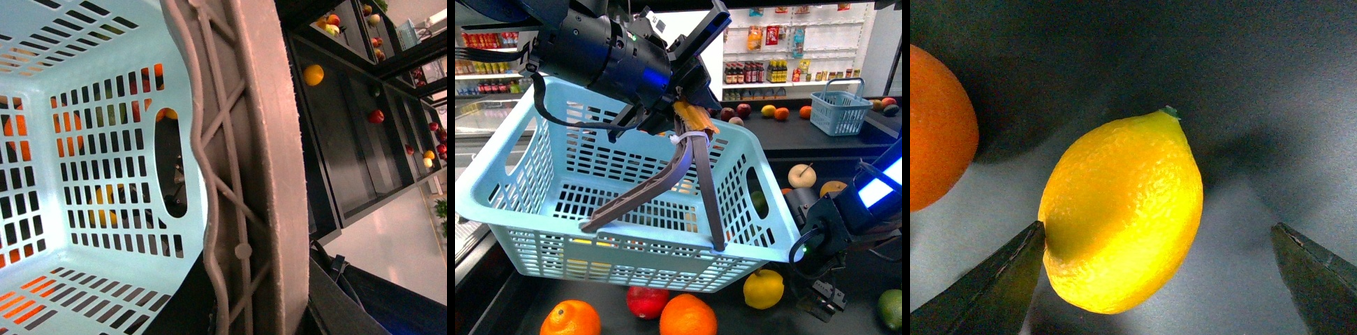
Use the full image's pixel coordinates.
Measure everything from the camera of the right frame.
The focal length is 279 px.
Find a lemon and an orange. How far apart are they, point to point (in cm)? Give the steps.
Lemon: pixel (1123, 209), depth ≈ 8.7 cm
Orange: pixel (938, 125), depth ≈ 13.0 cm
Difference in the image plane ≈ 9.5 cm
Depth difference = 13.0 - 8.7 = 4.3 cm
Straight-line distance = sqrt(difference in the image plane^2 + depth difference^2) = sqrt(9.5^2 + 4.3^2) = 10.4 cm
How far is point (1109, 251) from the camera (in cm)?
8.8
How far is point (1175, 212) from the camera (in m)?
0.089
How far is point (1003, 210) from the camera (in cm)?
19.6
